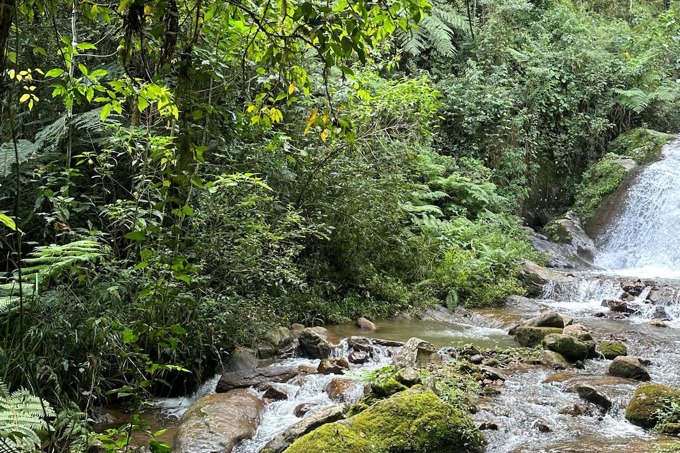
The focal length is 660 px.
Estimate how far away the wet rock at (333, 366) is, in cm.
794.1
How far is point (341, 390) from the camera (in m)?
7.188
